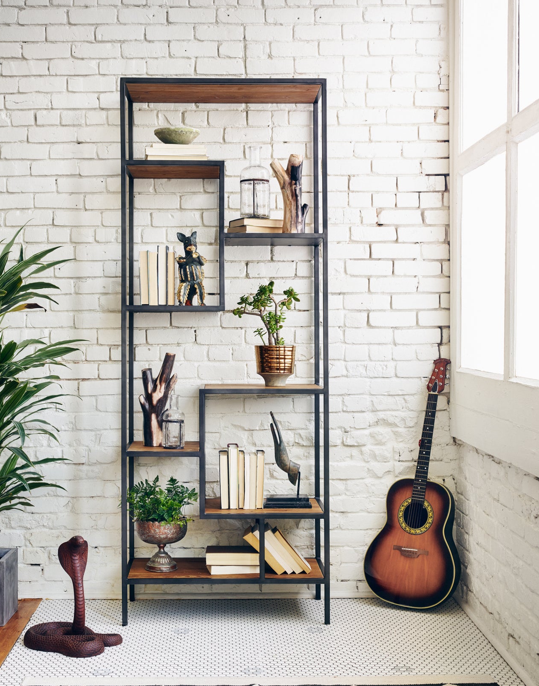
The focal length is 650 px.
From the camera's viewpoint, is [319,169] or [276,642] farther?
[319,169]

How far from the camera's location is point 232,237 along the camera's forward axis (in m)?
2.35

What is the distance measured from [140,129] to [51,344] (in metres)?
0.93

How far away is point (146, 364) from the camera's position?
2622mm

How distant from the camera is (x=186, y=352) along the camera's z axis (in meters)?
2.61

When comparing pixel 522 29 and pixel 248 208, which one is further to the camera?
pixel 248 208

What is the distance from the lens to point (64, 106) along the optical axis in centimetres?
259

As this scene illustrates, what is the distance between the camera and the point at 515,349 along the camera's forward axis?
2.02 metres

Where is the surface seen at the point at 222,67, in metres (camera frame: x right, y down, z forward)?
(-0.19, -1.10, 2.58)

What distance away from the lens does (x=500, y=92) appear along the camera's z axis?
2146mm

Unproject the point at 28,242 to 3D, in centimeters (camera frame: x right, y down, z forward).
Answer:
(-97, -40, 260)

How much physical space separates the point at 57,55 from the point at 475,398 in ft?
6.90

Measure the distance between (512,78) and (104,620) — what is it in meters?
2.31

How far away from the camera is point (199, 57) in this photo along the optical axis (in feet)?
8.47

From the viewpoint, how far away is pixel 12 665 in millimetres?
2053

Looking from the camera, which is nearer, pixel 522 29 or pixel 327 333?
pixel 522 29

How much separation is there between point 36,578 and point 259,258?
1.57 metres

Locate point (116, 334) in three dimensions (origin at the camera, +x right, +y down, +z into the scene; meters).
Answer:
(-0.62, -0.03, 2.61)

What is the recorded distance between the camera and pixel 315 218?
8.54 ft

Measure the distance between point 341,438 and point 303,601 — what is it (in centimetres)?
66

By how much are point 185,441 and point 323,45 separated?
1.68 meters
